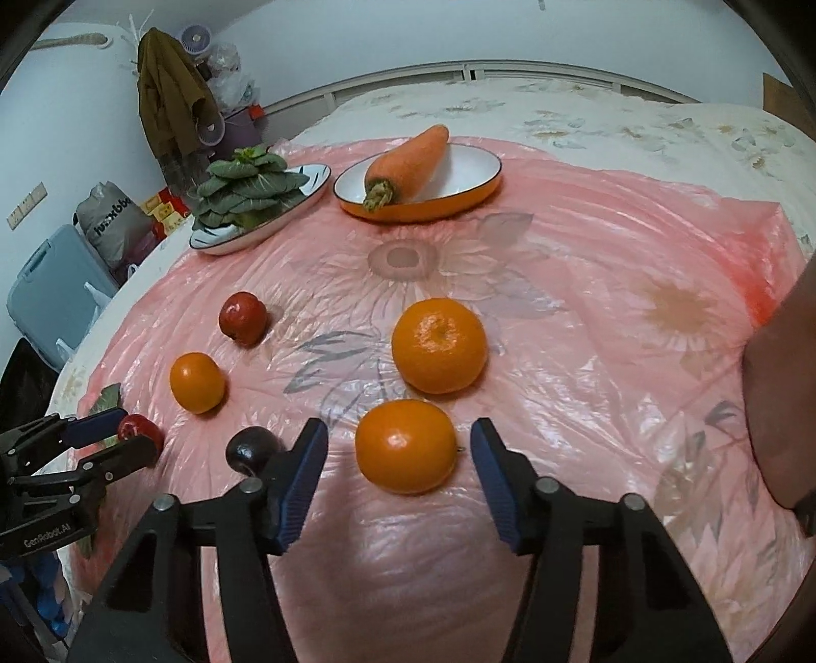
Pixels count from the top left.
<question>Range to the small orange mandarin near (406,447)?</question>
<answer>It's 0.109 metres away.</answer>
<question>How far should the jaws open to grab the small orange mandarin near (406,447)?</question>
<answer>I'd say 0.040 metres.</answer>
